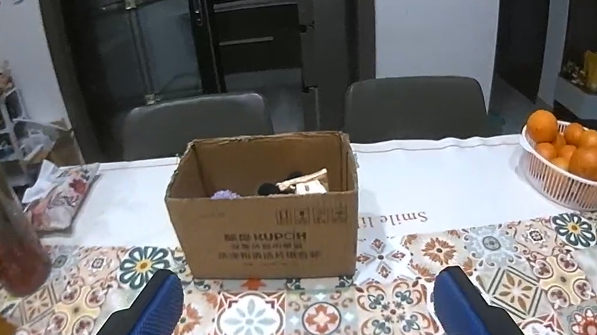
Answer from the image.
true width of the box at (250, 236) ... 23 centimeters
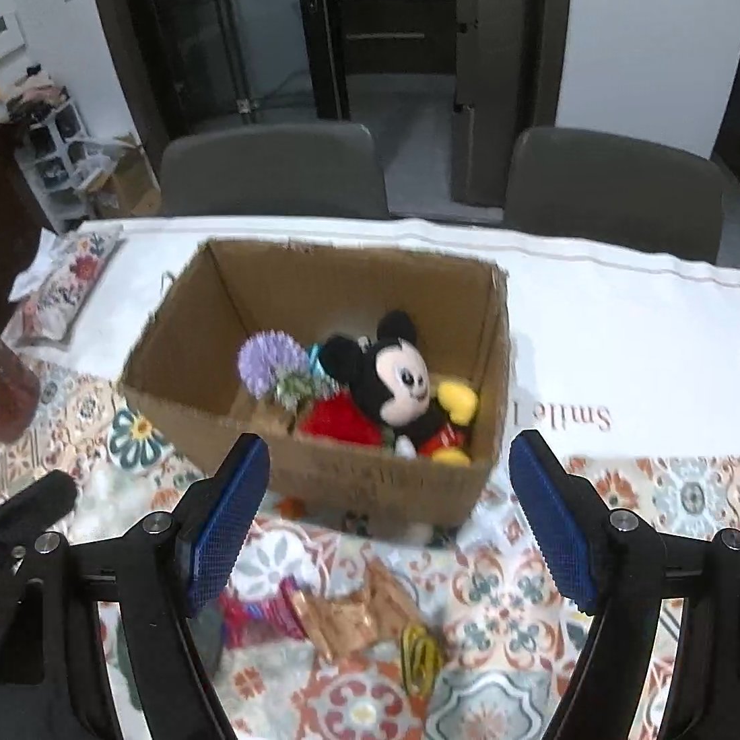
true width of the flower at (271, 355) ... 6 centimeters
